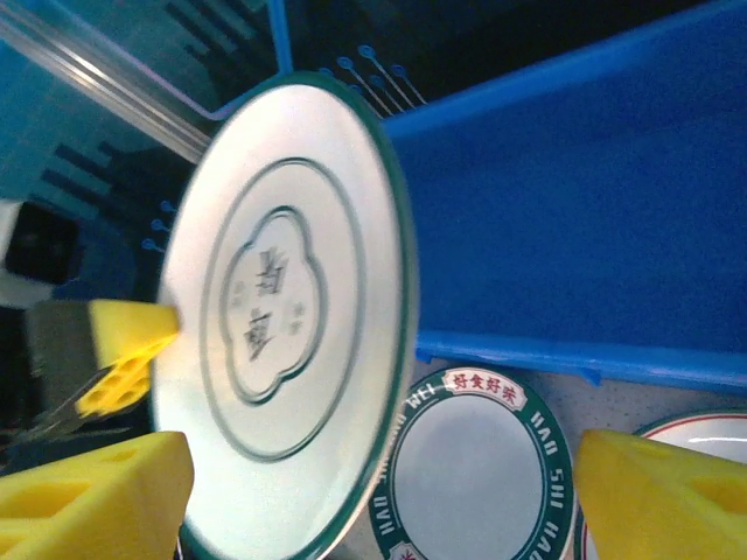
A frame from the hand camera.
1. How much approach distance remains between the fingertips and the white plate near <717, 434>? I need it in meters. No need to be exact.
0.13 meters along the approach axis.
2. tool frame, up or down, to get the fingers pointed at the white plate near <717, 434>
Move down.
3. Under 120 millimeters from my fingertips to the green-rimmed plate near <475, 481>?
no
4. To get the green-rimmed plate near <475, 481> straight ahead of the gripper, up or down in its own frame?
The gripper should go down.
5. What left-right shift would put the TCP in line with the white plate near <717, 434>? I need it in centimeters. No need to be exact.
It comes to 20 centimeters right.
